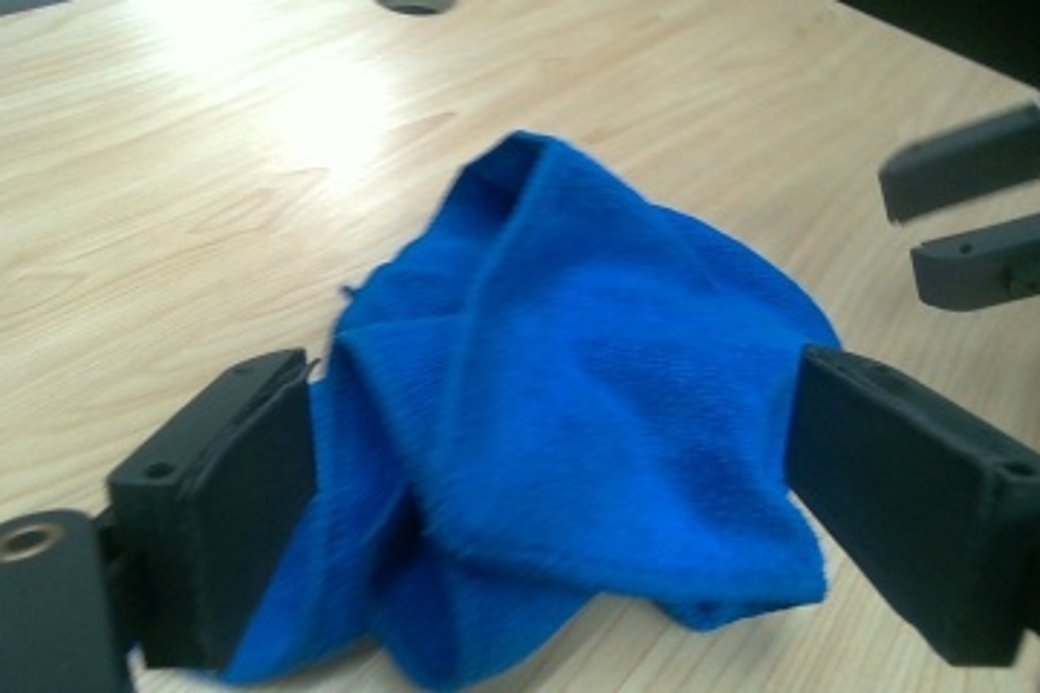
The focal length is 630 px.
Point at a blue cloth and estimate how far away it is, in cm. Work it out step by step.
Location: (550, 397)
Edges: (523, 656), (547, 137)
Size in pixels = √((547 − 523)² + (656 − 137)²) = 520 px
Actual size ≈ 12.6 cm
Depth = focal length × actual size / size in pixels = 630 × 12.6 / 520 = 15.3 cm
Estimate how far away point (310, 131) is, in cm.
27.5
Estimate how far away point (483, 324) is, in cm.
14.4
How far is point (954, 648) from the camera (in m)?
0.07
